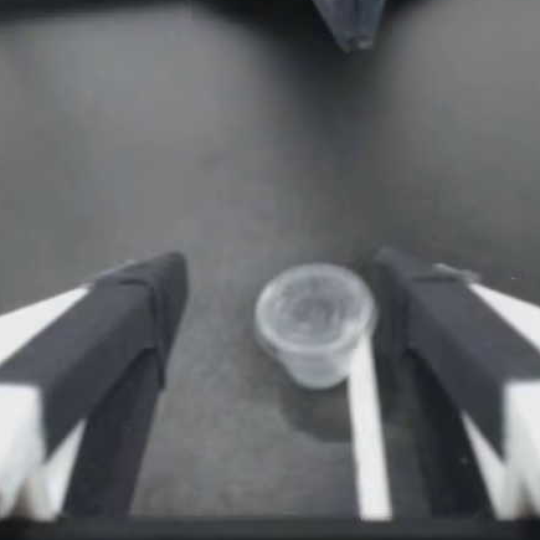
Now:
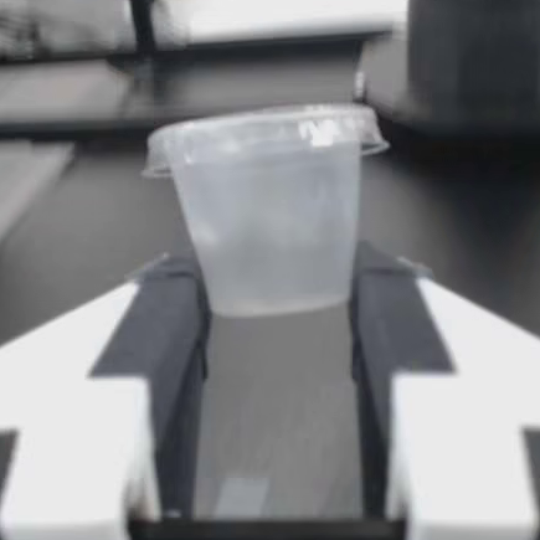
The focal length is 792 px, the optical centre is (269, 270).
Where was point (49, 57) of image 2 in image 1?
out of view
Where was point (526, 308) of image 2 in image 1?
[354, 139]
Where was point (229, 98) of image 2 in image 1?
out of view
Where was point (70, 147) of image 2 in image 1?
out of view
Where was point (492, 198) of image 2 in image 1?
[320, 39]
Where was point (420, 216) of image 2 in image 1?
[255, 63]
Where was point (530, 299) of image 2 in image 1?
[357, 131]
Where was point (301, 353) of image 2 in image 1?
[156, 203]
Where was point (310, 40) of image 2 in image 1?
out of view
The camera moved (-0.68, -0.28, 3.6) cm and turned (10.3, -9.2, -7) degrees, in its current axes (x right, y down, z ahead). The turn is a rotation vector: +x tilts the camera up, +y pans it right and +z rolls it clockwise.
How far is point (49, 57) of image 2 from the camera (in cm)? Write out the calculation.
Same point in image 1: out of view, so can't triangulate
Depth by eye ≈ 83.4 cm
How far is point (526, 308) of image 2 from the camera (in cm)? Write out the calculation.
Same point in image 1: (354, 139)
Lens distortion: small
With the camera's turn undone = (354, 139) rotated by (-10.3, 9.2, 7) degrees = (491, 300)
Shift in x = 491 - 526 = -35 px
Pixels from centre = 491 - 269 = 222 px
Depth = (focal length · move right - pixels from centre · move ahead) / shift = (792 · (-0.68) - 222 · 3.6) / (-35) = (-538.56 - 799.2) / (-35) = -1337.76 / (-35) = 38.2 cm
